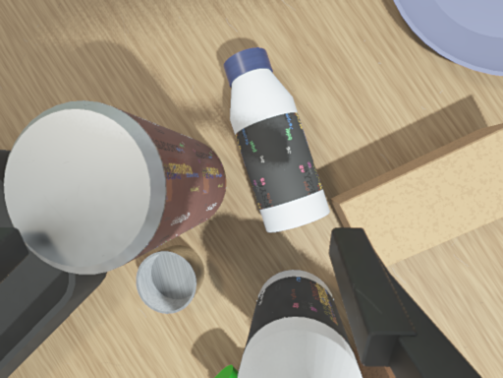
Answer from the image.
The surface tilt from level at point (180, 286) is 0 degrees.
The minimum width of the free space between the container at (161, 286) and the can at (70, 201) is 1.3 cm.
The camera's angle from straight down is 7 degrees.
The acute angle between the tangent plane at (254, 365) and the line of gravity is 31 degrees.
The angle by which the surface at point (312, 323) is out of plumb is 0 degrees.
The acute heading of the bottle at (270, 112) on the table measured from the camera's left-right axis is 72 degrees.
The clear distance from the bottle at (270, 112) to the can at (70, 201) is 1.7 cm.
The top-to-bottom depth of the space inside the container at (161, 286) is 1.9 cm.
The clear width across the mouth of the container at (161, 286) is 4.0 cm.
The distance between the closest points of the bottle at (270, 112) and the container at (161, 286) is 5.6 cm.
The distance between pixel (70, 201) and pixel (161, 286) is 13.8 cm.
